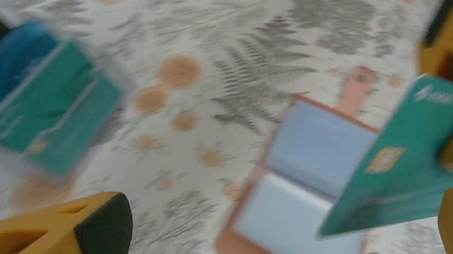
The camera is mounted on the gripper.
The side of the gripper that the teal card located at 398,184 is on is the right.
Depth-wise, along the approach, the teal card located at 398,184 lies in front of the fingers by 0.015 m.
